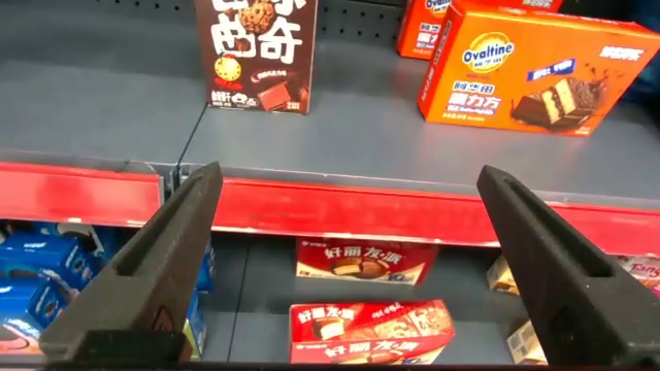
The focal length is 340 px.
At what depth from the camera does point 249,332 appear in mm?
580

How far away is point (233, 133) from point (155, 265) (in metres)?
0.214

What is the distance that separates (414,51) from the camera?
45.9 cm

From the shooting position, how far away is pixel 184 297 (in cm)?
8.8

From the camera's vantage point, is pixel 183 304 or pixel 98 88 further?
pixel 98 88

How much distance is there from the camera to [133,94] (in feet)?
1.002

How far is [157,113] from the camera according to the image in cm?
28.6

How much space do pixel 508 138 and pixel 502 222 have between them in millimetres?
253

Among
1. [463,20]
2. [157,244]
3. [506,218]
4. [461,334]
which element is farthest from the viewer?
[461,334]

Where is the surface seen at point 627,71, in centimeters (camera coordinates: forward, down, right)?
(30.0, -10.2, 26.5)

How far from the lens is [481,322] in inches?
24.76

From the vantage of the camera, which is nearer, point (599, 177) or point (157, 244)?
point (157, 244)

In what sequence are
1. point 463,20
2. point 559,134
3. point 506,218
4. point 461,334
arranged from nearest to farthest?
1. point 506,218
2. point 463,20
3. point 559,134
4. point 461,334

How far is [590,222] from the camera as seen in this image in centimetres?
27.4

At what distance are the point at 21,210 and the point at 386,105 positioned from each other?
31.4cm

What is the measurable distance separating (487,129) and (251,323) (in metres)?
0.488

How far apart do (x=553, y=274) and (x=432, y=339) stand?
460 mm

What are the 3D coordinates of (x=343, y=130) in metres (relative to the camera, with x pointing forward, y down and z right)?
(0.300, -0.049, 0.013)

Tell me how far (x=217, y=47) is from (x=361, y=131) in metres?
0.139

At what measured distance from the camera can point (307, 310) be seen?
518mm

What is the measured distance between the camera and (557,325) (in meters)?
0.080

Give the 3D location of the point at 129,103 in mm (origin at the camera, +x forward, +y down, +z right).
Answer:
(293, -72, -173)

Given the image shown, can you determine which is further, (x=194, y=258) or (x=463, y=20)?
(x=463, y=20)
